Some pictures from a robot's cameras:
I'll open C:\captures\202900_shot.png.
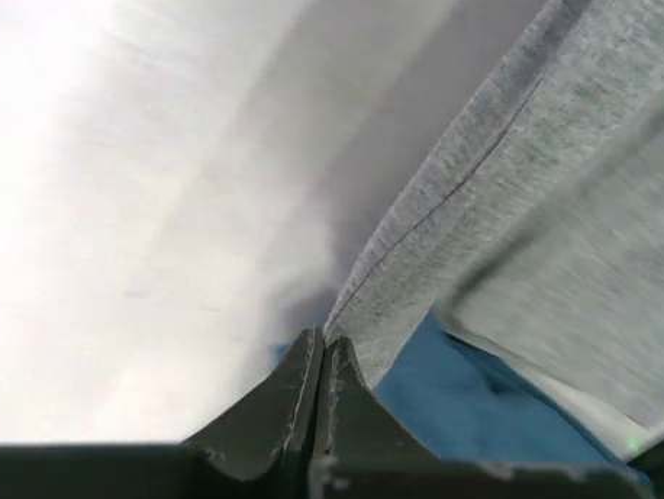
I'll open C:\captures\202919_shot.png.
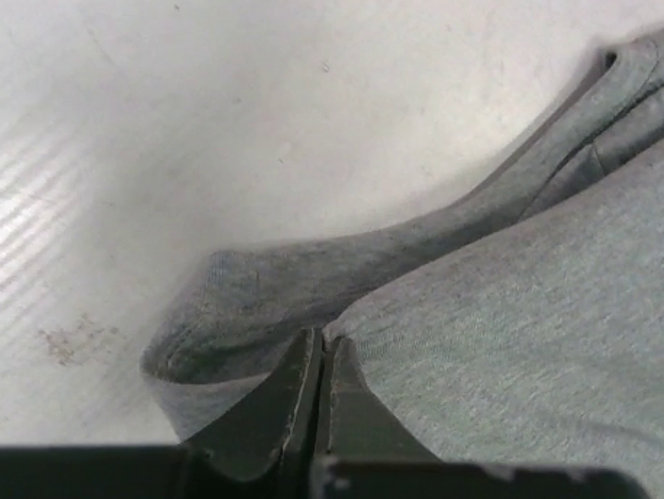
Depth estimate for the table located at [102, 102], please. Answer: 15.7 centimeters
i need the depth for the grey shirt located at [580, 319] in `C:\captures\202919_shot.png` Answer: 19.7 centimeters
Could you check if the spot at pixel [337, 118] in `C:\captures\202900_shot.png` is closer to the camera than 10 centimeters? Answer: no
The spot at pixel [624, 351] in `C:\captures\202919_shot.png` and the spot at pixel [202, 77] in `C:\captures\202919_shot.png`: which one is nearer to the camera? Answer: the spot at pixel [202, 77] in `C:\captures\202919_shot.png`
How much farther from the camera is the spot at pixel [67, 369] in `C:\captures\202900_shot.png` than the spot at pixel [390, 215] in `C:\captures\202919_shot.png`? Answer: 6.6 centimeters
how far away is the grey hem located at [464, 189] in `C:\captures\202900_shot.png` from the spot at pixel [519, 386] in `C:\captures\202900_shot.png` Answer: 14.9 centimeters
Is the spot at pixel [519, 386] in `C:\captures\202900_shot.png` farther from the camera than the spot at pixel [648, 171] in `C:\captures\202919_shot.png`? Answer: yes
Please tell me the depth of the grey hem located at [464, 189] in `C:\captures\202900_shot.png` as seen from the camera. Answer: 14.5 centimeters
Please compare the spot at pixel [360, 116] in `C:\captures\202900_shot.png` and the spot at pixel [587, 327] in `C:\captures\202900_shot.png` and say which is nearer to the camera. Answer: the spot at pixel [360, 116] in `C:\captures\202900_shot.png`
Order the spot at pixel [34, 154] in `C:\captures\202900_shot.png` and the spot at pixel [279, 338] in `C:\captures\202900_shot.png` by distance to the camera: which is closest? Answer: the spot at pixel [34, 154] in `C:\captures\202900_shot.png`
